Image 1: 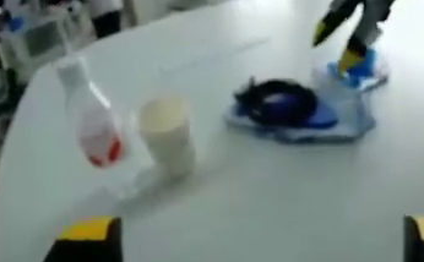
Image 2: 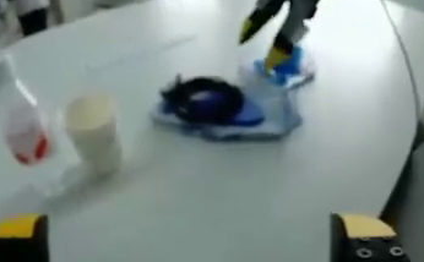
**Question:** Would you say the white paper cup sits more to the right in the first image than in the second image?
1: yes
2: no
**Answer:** 1: yes

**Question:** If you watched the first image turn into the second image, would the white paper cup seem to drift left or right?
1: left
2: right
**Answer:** 1: left

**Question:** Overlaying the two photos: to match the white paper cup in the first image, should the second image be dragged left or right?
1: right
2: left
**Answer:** 1: right

